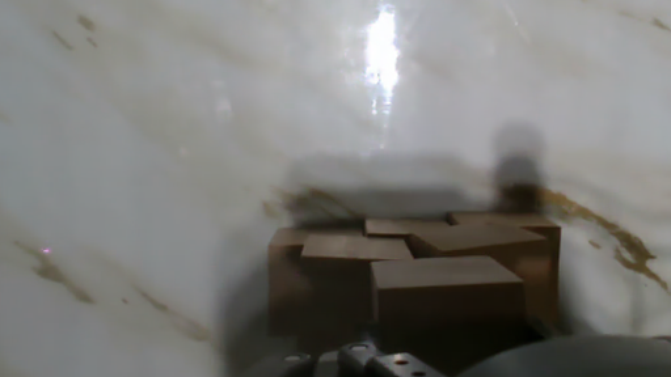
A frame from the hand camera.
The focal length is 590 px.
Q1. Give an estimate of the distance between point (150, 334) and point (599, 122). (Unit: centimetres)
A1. 29.0 centimetres

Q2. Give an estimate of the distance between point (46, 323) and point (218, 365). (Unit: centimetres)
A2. 10.4 centimetres

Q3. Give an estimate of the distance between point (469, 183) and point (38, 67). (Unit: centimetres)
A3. 25.3 centimetres

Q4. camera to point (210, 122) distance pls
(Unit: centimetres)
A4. 34.1 centimetres

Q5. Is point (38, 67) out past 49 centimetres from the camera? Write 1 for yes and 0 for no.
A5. 0

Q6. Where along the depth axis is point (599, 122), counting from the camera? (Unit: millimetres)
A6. 339 millimetres

